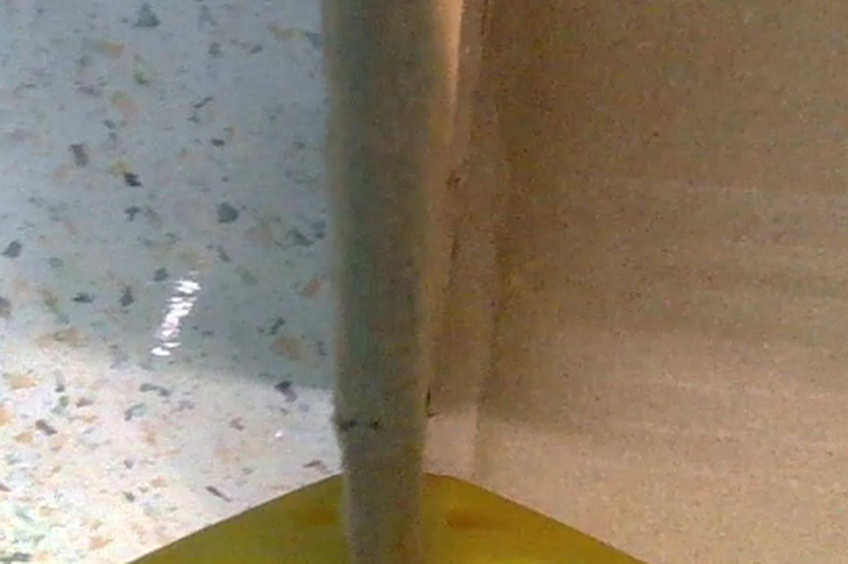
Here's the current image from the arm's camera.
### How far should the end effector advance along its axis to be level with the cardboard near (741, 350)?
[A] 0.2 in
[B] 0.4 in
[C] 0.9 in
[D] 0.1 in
[C] 0.9 in

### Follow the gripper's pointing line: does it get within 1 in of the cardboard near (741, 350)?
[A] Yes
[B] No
[B] No

